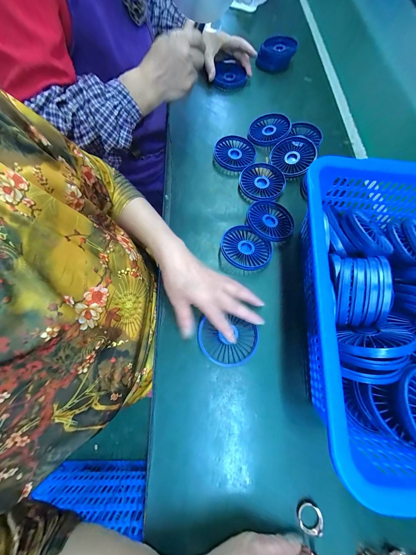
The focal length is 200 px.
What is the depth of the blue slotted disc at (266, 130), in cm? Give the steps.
Endpoints: (248, 130), (290, 130)
Physical size ≈ 9.0 cm
Apparent size = 290 − 248 = 42 px
Depth = focal length × physical size ÷ apparent size = 200 × 9.0 ÷ 42 = 42.9 cm
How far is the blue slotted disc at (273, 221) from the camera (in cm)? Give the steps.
Endpoints: (246, 220), (293, 220)
Physical size ≈ 8.6 cm
Apparent size = 293 − 246 = 47 px
Depth = focal length × physical size ÷ apparent size = 200 × 8.6 ÷ 47 = 36.6 cm
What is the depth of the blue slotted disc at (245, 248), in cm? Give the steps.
Endpoints: (223, 234), (266, 265)
Physical size ≈ 9.1 cm
Apparent size = √((266 − 223)² + (265 − 234)²) = 53 px
Depth = focal length × physical size ÷ apparent size = 200 × 9.1 ÷ 53 = 34.3 cm
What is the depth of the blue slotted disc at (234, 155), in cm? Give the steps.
Endpoints: (213, 153), (255, 153)
Physical size ≈ 8.9 cm
Apparent size = 255 − 213 = 42 px
Depth = focal length × physical size ÷ apparent size = 200 × 8.9 ÷ 42 = 42.4 cm
